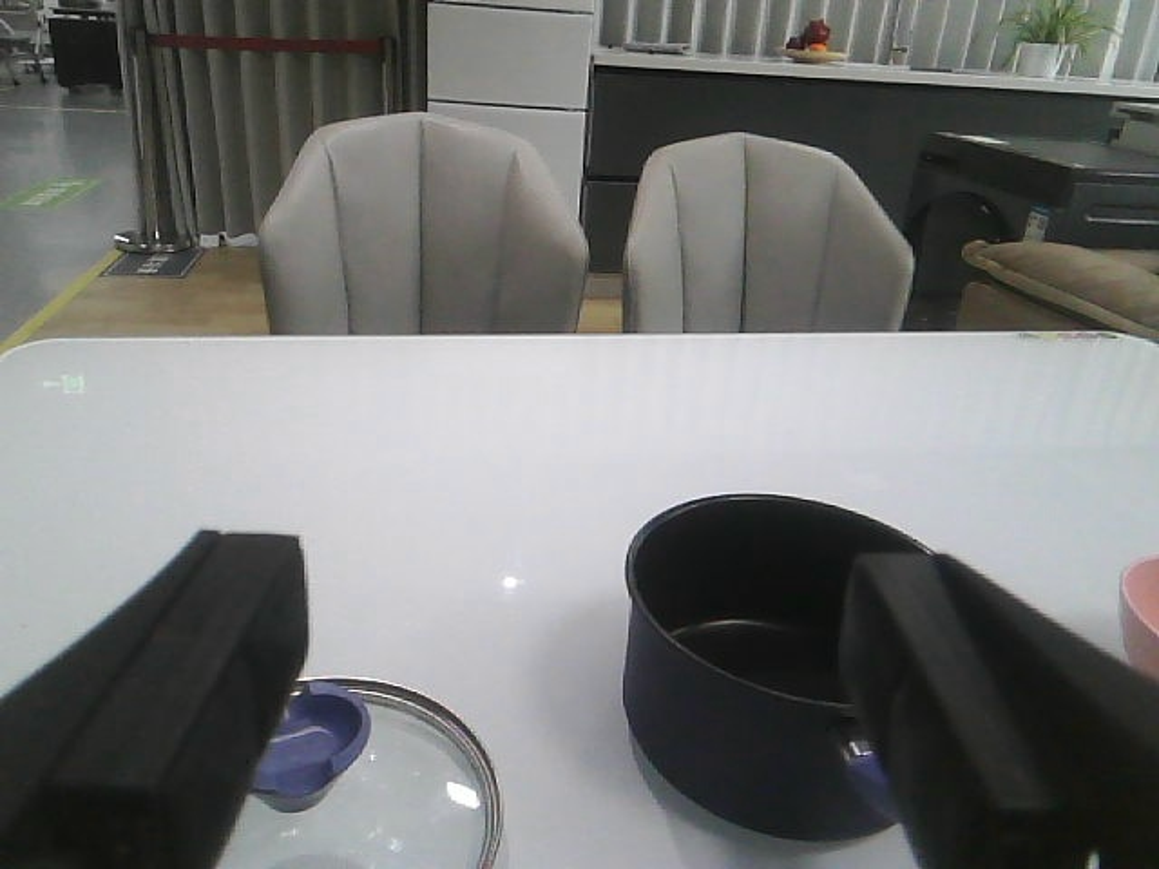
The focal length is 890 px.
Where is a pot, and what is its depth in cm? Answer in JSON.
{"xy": [737, 710], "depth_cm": 37.4}
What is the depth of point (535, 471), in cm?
69.9
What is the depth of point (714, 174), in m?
1.450
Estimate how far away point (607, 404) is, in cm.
82.8
